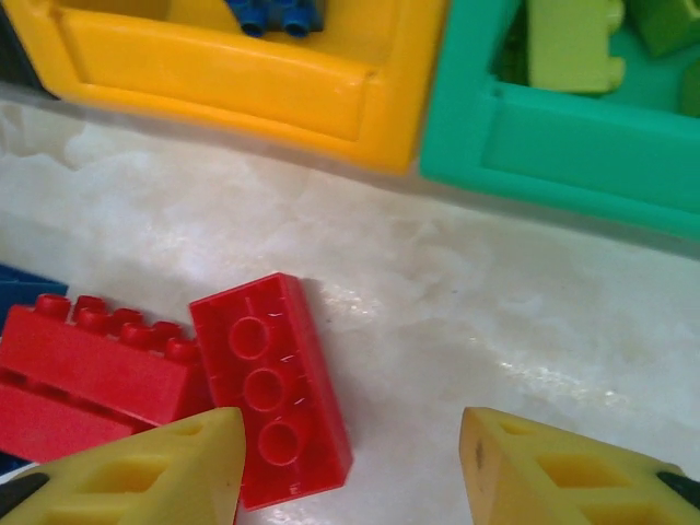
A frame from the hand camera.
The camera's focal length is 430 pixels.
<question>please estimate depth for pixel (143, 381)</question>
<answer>Approx. 124 millimetres.</answer>
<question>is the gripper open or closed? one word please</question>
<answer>open</answer>
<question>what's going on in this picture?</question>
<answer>a gripper with yellow fingers is over a pale surface with some toy building bricks and a couple of colorful bins on it.</answer>
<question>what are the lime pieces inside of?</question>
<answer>they're in the green bin.</answer>
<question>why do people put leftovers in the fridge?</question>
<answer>the cold slows down germs so the food stays good for longer.</answer>
